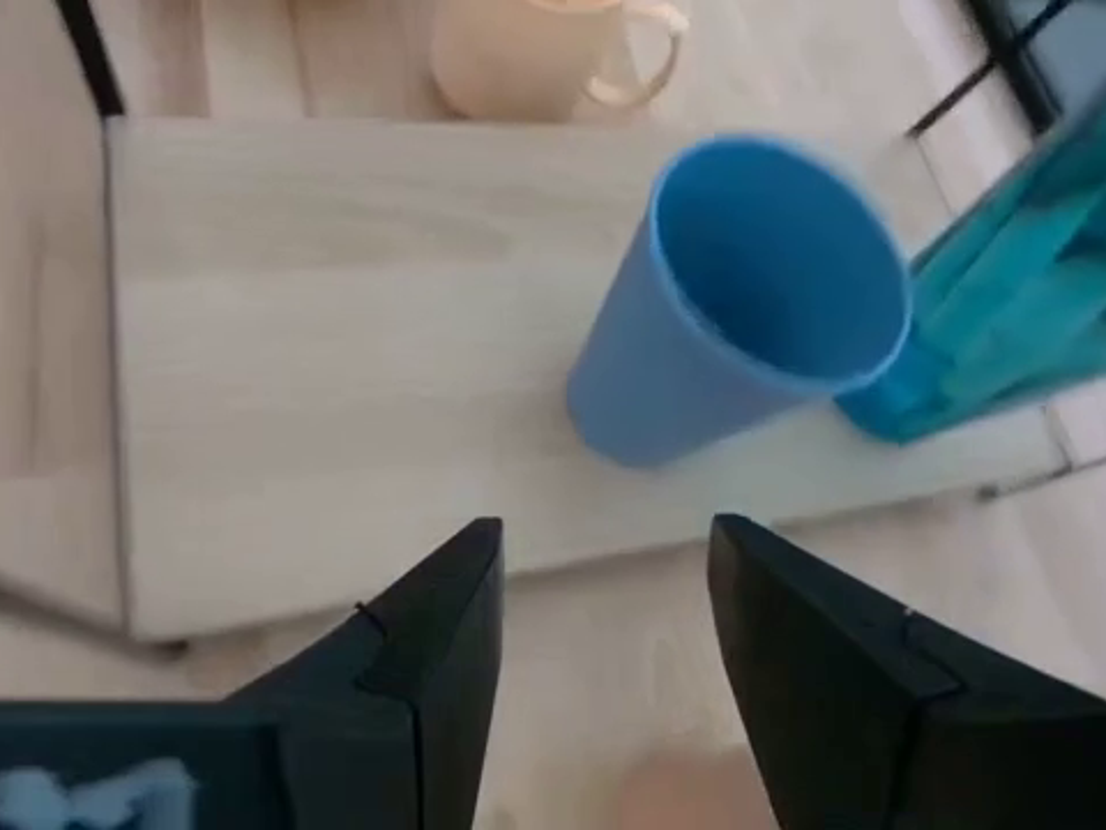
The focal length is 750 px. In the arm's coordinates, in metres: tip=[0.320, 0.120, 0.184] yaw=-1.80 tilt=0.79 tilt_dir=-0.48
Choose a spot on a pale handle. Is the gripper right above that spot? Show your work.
Pale handle: at (625, 100)
Where the gripper would land: (452, 648)
Gap right in the image ≈ 0.081 m
Gap up in the image ≈ 0.282 m
Image right, in the arm's axes = (cos(yaw), sin(yaw)) = (cos(-1.80), sin(-1.80)) = (-0.227, -0.974)
Image up, in the arm's axes = (-sin(yaw), cos(yaw)) = (0.974, -0.227)
Move = gap right × image right + gap up × image up = 0.081 × (-0.227, -0.974) + 0.282 × (0.974, -0.227) = (0.256, -0.143) m
Goal = tip + move = (0.320, 0.120) + (0.256, -0.143) = (0.576, -0.023) m
Distance to move = √(0.256² + (-0.143)²) = 0.293 m
Lined up (within 0.02 m)? 0.293 ≥ 0.02, so no
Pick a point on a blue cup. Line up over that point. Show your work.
Blue cup: at (752, 319)
Where the gripper would land: (452, 648)
Gap right in the image ≈ 0.094 m
Gap up in the image ≈ 0.109 m
Image right, in the arm's axes = (cos(yaw), sin(yaw)) = (cos(-1.80), sin(-1.80)) = (-0.227, -0.974)
Image up, in the arm's axes = (-sin(yaw), cos(yaw)) = (0.974, -0.227)
Move = gap right × image right + gap up × image up = 0.094 × (-0.227, -0.974) + 0.109 × (0.974, -0.227) = (0.085, -0.116) m
Goal = tip + move = (0.320, 0.120) + (0.085, -0.116) = (0.405, 0.004) m
Distance to move = √(0.085² + (-0.116)²) = 0.144 m
Lined up before moving (within 0.02 m)? 0.144 ≥ 0.02, so no
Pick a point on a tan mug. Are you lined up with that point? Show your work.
Tan mug: at (517, 47)
Where the gripper would land: (452, 648)
Gap right in the image ≈ 0.012 m
Gap up in the image ≈ 0.250 m
Image right, in the arm's axes = (cos(yaw), sin(yaw)) = (cos(-1.80), sin(-1.80)) = (-0.227, -0.974)
Image up, in the arm's axes = (-sin(yaw), cos(yaw)) = (0.974, -0.227)
Move = gap right × image right + gap up × image up = 0.012 × (-0.227, -0.974) + 0.250 × (0.974, -0.227) = (0.241, -0.068) m
Goal = tip + move = (0.320, 0.120) + (0.241, -0.068) = (0.561, 0.052) m
Distance to move = √(0.241² + (-0.068)²) = 0.250 m
Lined up (within 0.02 m)? 0.250 ≥ 0.02, so no
